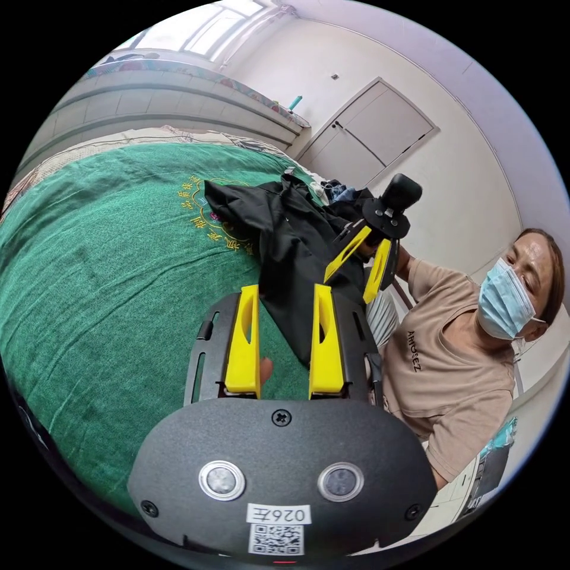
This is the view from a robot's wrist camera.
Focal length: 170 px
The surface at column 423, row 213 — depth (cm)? Around 192.0 centimetres.
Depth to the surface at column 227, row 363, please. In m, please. Around 0.070 metres.
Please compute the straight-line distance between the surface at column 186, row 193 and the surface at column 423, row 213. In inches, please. Close to 118.1 inches.
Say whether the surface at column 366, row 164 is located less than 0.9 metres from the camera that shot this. no
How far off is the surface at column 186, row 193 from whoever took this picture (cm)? About 31.1 centimetres.
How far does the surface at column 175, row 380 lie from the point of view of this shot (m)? It's about 0.158 metres away.
